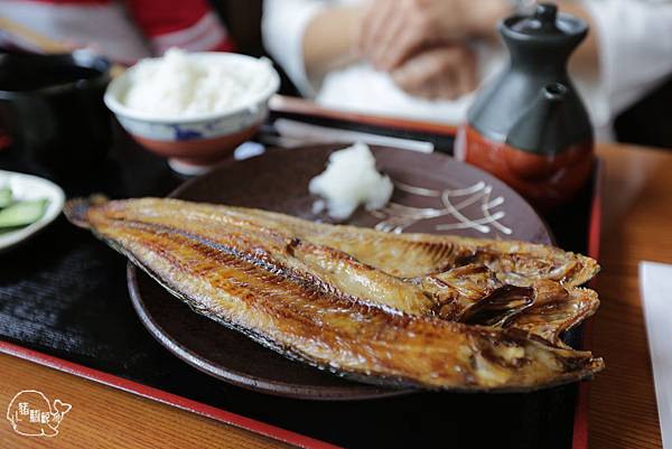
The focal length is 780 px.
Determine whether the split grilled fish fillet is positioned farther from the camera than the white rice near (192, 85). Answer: No
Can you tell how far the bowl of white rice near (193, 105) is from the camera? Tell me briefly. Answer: Depth: 56.0 cm.
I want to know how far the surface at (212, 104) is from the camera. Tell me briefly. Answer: About 56.7 cm from the camera.
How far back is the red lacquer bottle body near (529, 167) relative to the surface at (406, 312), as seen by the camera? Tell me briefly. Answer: The red lacquer bottle body near (529, 167) is 12.1 cm farther back.
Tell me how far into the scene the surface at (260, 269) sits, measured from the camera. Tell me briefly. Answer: Somewhere near 42.5 cm.
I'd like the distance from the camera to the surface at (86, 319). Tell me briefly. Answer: Approximately 46.2 cm.
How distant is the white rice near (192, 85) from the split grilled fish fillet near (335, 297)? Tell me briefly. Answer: Looks like 24.3 cm.
